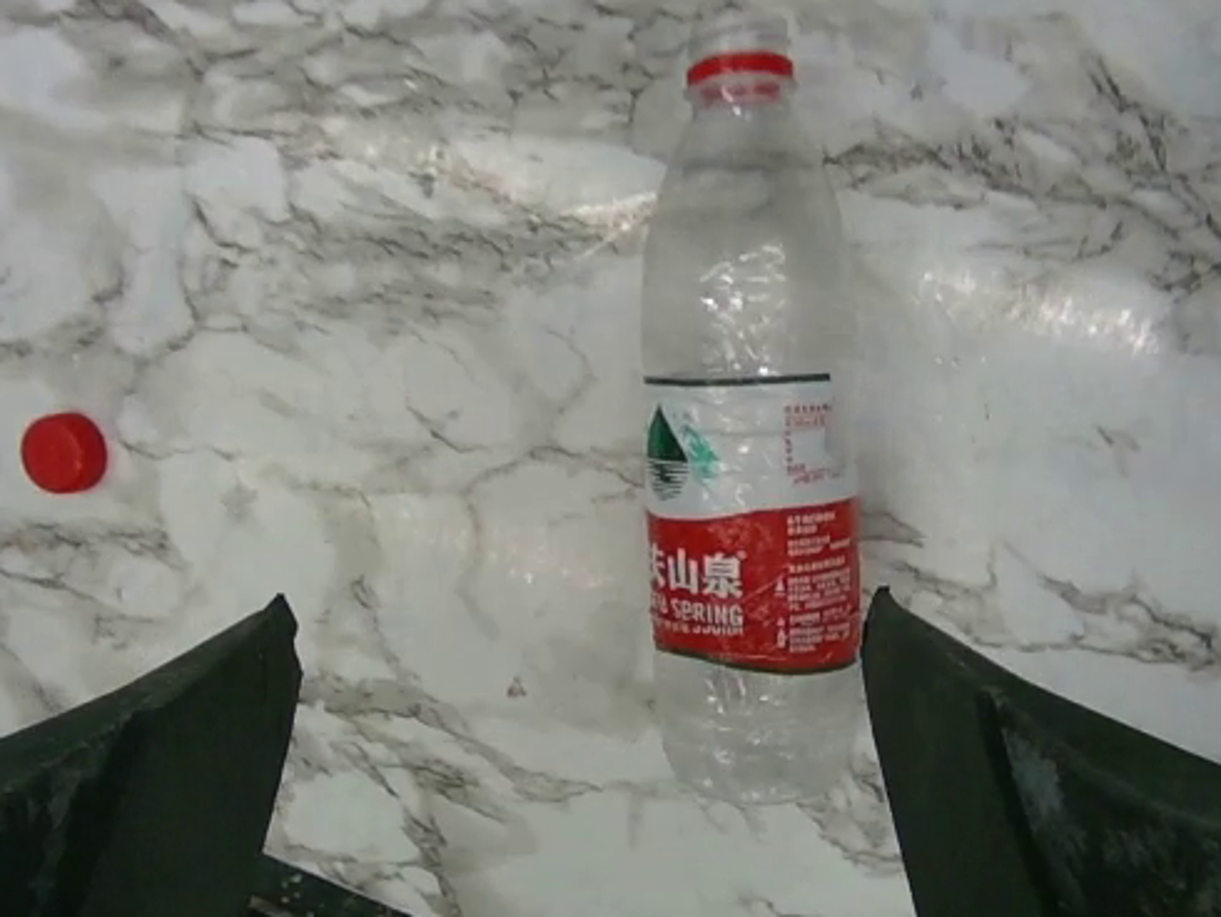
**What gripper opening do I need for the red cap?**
roughly 35 mm

